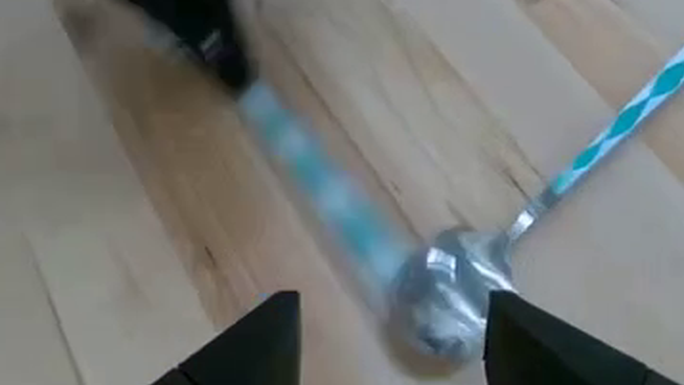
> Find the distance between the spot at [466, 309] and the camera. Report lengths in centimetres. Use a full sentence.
From the viewpoint of this photo, the spot at [466, 309] is 19.5 cm away.
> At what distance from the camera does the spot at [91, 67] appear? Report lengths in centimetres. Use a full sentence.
Relative to the camera, the spot at [91, 67] sits at a depth of 25.4 cm.
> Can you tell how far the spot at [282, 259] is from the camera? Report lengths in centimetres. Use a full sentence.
The distance from the camera to the spot at [282, 259] is 21.5 cm.
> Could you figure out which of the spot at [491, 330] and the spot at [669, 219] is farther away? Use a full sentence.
Of the spot at [491, 330] and the spot at [669, 219], the one with the larger depth is the spot at [669, 219].
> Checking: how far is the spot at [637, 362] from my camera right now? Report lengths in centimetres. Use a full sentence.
The photo places the spot at [637, 362] at a depth of 7.8 cm.
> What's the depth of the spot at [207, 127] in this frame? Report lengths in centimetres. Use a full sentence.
The camera is separated from the spot at [207, 127] by 24.0 cm.
